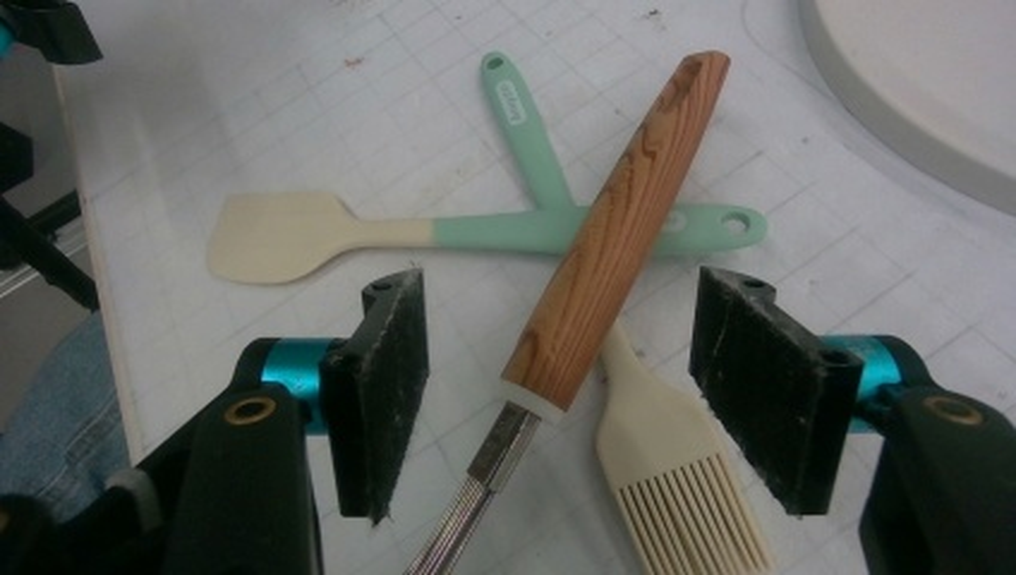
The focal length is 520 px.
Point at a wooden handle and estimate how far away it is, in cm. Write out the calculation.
Location: (609, 226)
Endpoints: (593, 207), (655, 239)
Size in the image = sqrt((655 - 593)^2 + (239 - 207)^2) = 70 px
True size: about 1.9 cm
Distance from the camera = focal length * true size / size in the image = 520 * 1.9 / 70 = 14.1 cm
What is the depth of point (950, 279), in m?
0.15
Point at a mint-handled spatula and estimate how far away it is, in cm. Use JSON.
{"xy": [281, 238], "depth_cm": 20.6}
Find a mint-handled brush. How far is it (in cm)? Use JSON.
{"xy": [676, 492], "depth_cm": 13.3}
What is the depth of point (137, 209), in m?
0.24
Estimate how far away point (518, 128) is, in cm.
19.5
